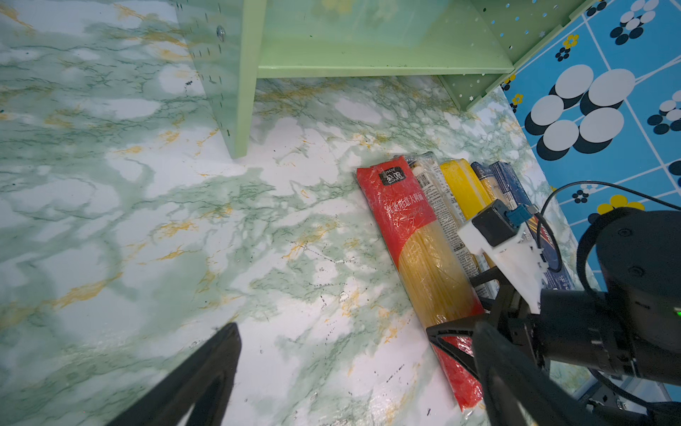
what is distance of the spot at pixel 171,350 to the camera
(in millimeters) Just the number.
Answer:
187
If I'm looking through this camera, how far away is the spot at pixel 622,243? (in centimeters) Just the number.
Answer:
15.6
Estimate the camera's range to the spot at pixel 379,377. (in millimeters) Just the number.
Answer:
252
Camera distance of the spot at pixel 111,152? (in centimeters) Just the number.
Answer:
21.6
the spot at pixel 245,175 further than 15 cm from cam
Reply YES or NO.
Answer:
YES
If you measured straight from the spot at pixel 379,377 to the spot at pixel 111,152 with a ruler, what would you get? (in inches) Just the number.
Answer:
13.1
